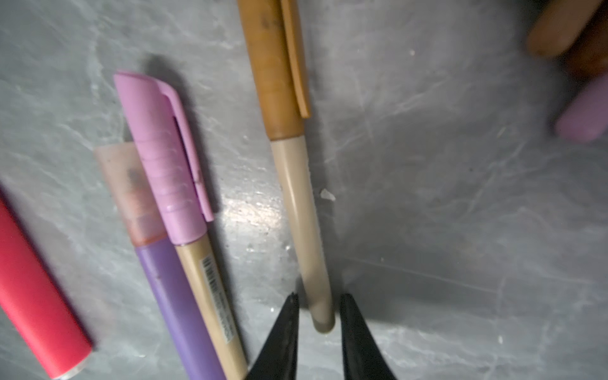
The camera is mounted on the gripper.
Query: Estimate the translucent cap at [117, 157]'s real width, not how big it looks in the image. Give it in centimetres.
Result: around 1.4 centimetres
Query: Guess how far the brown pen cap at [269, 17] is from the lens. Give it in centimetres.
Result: around 6.0 centimetres
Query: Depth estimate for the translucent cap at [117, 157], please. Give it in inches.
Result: around 2.9 inches
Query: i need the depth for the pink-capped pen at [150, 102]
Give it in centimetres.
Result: around 7.0 centimetres
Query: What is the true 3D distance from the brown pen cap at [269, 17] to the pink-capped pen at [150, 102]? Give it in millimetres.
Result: around 46 millimetres
